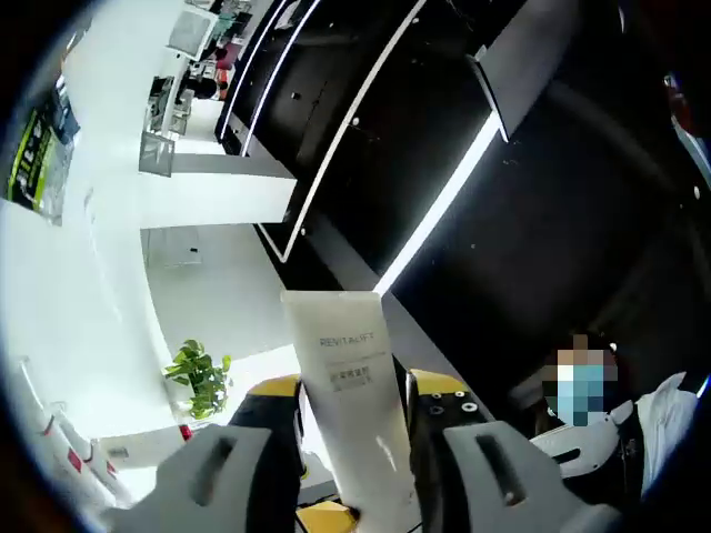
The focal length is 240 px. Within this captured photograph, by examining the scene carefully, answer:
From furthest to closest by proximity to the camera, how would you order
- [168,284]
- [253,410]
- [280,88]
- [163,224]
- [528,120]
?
[280,88] > [168,284] > [163,224] > [528,120] > [253,410]

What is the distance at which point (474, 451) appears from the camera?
46 mm

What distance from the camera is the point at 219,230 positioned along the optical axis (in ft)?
11.239

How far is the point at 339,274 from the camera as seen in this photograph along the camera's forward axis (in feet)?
10.117

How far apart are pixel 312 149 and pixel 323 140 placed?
0.834ft

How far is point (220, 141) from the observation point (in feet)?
16.245

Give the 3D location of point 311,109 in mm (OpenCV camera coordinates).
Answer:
(-727, -2400, 2938)

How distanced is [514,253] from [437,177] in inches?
41.18

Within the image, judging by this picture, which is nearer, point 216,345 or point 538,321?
point 538,321

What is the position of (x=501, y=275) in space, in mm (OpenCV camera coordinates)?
(1356, 92, 1929)

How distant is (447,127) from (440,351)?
2.273m

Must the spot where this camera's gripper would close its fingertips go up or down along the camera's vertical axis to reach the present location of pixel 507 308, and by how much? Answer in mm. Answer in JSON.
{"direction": "down", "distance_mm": 353}

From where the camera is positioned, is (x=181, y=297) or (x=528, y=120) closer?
(x=528, y=120)

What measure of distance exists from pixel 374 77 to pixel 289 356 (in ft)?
12.005

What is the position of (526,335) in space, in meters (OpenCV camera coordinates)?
(1.612, 0.673, 1.761)

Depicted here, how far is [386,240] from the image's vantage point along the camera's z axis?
2558 mm

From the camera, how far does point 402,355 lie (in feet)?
8.226

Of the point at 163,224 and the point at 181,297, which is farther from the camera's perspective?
the point at 181,297

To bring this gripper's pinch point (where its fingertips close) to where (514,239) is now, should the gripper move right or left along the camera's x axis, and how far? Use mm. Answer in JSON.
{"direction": "right", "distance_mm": 1446}

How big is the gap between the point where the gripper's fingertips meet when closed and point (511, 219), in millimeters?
2248

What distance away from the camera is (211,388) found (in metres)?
0.743

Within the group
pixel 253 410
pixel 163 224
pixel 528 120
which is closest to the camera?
pixel 253 410

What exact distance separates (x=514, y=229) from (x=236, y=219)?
3259 mm

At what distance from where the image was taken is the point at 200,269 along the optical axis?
2715 millimetres

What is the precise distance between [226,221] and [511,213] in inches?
129.97

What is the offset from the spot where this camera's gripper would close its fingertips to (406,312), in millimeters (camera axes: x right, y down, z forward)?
(507, 448, 2326)

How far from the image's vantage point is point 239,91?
4.254 m
